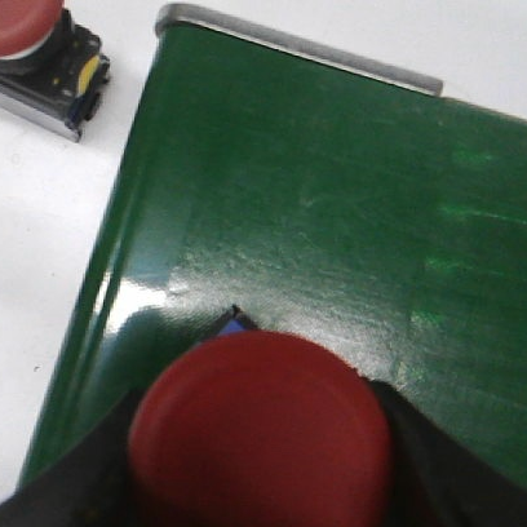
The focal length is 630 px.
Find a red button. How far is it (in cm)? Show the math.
Location: (260, 439)
Edge pixels: (134, 490), (390, 442)
Apparent size = √((390 - 134)² + (490 - 442)²) = 260 px
Actual size ≈ 4.0 cm
Distance = focal length · actual size / apparent size = 630 · 4.0 / 260 = 9.7 cm
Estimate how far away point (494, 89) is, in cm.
25.1
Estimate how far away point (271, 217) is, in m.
0.17
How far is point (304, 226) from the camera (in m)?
0.17
